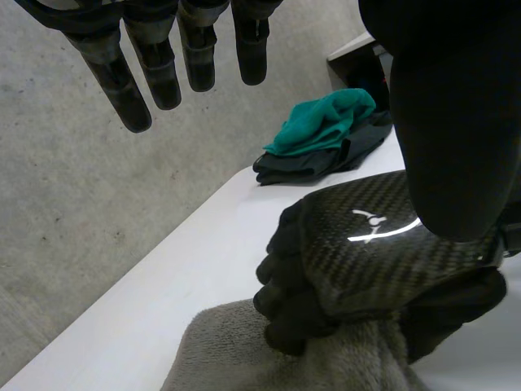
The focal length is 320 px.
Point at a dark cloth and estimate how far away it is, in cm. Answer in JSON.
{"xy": [308, 167], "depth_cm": 59.1}
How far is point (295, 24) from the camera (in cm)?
143.8
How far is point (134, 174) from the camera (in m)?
0.720
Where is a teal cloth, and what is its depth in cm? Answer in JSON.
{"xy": [319, 124], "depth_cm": 62.3}
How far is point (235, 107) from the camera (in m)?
1.029
